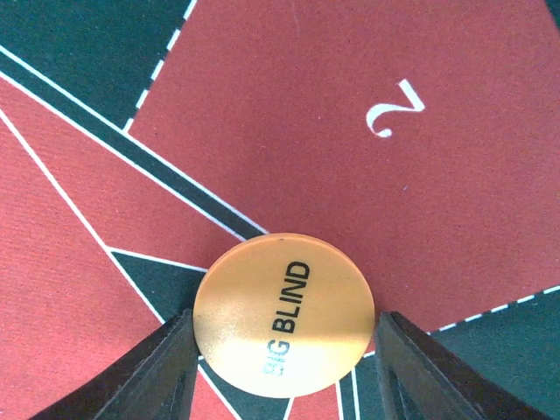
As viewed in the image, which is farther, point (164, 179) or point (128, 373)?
point (164, 179)

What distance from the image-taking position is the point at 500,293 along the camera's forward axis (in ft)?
0.310

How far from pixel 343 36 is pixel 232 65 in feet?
0.086

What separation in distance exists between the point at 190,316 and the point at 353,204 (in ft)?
0.169

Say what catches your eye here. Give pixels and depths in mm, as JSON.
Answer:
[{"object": "round mat", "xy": [284, 315], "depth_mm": 90}]

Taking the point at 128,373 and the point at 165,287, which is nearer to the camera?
the point at 128,373

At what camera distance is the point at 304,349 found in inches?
3.62

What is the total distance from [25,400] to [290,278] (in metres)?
0.087

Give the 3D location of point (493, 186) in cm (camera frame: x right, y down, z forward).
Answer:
(5.6, -0.6, 8.7)

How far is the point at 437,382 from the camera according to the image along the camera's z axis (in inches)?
2.31

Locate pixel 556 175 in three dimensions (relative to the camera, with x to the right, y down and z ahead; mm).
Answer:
(71, -9, 86)

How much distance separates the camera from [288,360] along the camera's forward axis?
9.3cm

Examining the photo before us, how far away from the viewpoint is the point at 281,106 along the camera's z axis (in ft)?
0.265

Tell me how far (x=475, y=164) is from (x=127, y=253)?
92 millimetres

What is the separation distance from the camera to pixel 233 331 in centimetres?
9.1

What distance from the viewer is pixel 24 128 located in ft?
0.264

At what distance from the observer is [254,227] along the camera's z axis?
0.088 metres
